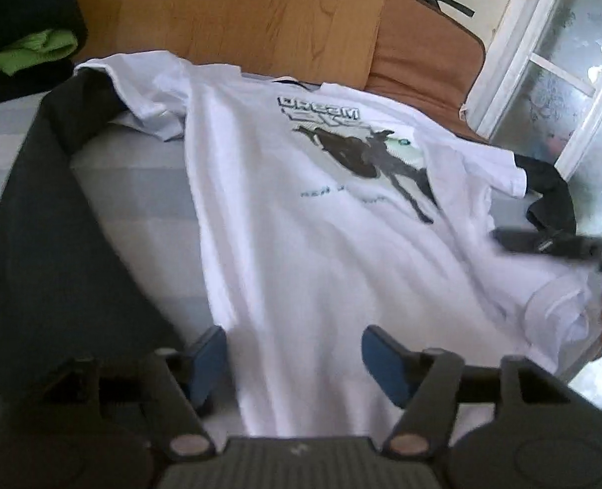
**The point at (115,71) or the point at (276,56): which one is farther away from the camera?**
point at (276,56)

**Quick one: depth of the point at (270,23) (meters)? Just the number.**
0.539

**How much distance separates the camera from the point at (280,72) (meters)? Just the number.**
0.606

**Work out how far the point at (110,117) is from the point at (270,23). I need it in meters. Just the number.**
0.390

